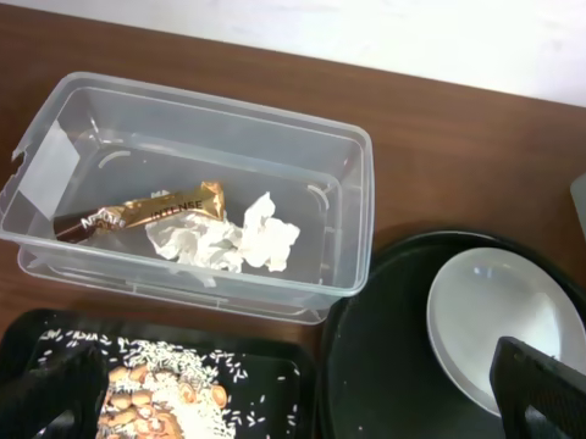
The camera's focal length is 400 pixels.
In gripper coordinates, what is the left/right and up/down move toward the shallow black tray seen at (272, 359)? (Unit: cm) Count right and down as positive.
-2.9, 22.5
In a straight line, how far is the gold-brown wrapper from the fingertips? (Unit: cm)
35.6
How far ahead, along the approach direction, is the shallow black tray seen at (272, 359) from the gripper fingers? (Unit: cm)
22.3
